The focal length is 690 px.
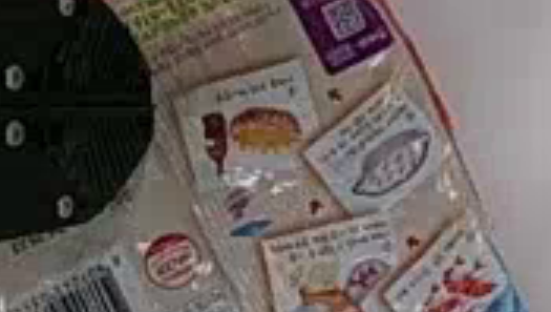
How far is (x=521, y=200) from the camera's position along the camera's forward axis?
0.954ft

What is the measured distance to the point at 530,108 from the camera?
29.1 cm

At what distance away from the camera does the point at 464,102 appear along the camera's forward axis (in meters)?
0.281

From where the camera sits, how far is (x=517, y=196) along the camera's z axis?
291 millimetres

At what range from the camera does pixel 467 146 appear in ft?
0.924
